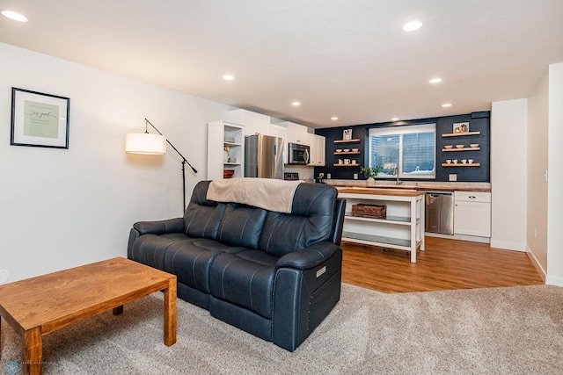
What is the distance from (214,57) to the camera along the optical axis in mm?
2881

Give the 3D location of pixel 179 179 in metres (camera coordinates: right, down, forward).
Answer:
(-1.48, -0.12, 4.18)

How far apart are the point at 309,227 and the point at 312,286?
57 centimetres

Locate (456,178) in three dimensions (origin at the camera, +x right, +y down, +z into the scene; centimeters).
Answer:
(343, -17, 562)

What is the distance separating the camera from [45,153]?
9.31 feet

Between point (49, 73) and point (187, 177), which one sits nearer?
point (49, 73)

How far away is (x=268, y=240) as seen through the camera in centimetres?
254

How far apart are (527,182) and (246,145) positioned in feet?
14.2

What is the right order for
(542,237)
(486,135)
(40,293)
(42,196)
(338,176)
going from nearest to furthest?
(40,293) < (42,196) < (542,237) < (486,135) < (338,176)

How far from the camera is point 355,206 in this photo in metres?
4.21

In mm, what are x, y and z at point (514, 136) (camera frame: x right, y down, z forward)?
(3615, -793, 4449)

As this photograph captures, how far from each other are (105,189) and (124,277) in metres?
1.81

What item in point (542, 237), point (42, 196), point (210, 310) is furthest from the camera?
point (542, 237)

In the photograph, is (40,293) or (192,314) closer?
(40,293)

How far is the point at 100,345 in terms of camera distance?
1.87 meters

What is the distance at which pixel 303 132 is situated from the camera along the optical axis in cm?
622

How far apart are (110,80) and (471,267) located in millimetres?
4959

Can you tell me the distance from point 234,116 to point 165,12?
2680 millimetres

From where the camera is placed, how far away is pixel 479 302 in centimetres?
256

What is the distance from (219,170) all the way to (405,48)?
286cm

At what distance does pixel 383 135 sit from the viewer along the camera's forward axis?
21.6ft

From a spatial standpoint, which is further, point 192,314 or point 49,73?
point 49,73

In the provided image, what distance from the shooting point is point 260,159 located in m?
4.79
